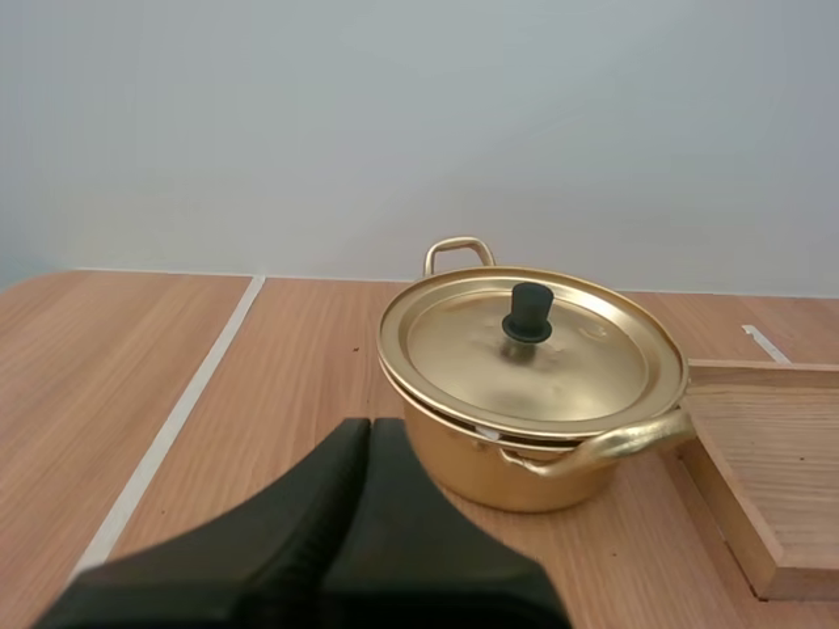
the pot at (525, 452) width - 15.5 cm
